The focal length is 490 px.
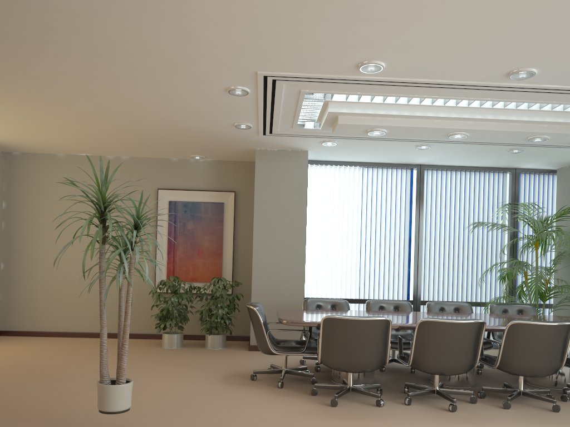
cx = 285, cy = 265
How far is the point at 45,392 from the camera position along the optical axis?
474 cm

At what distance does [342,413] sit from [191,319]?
444cm

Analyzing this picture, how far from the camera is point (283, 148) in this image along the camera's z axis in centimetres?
729

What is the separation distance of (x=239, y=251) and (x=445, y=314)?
3638 mm

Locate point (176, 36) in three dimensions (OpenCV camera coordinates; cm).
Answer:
(-84, -177, 379)

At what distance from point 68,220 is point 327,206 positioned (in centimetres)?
430

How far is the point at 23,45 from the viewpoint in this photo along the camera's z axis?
4022mm

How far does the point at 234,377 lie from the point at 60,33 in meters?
3.76

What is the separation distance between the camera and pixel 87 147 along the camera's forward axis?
758cm

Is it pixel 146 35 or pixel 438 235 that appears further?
pixel 438 235

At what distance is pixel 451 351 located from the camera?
4487 millimetres

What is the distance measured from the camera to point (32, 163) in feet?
26.6

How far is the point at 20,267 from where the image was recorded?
8.12 meters

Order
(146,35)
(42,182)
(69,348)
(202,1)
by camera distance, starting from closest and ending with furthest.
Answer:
1. (202,1)
2. (146,35)
3. (69,348)
4. (42,182)

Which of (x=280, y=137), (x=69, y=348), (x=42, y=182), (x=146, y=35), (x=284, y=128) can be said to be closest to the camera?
(x=146, y=35)

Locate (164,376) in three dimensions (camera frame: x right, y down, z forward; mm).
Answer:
(-1363, 1257, 5551)

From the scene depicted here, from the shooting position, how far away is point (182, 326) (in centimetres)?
824

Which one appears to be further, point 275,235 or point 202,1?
point 275,235

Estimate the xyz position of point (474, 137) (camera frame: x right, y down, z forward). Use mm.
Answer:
(2213, -1497, 5732)

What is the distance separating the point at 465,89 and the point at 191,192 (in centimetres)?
483

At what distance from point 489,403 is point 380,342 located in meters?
1.32

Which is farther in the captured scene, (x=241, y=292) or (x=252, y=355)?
(x=241, y=292)

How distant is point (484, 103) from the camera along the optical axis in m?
5.13
